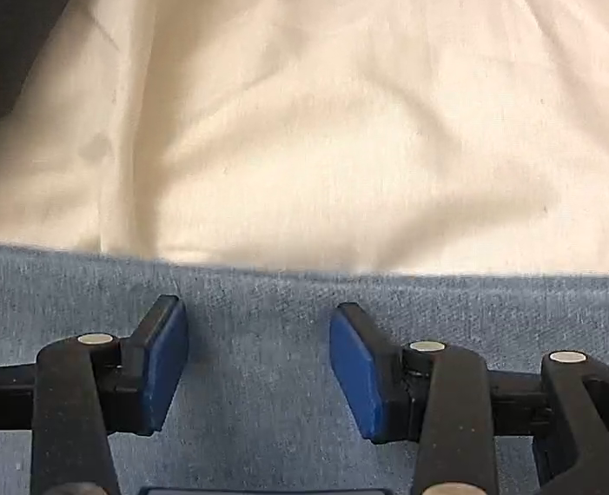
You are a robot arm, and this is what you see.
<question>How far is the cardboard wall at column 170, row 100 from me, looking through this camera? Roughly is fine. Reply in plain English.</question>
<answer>I don't see a cardboard wall.</answer>
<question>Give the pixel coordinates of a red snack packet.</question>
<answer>I don't see a red snack packet.</answer>
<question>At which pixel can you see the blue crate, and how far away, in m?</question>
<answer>This photo doesn't show any blue crate.</answer>
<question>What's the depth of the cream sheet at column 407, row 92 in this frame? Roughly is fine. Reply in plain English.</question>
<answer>About 0.18 m.</answer>
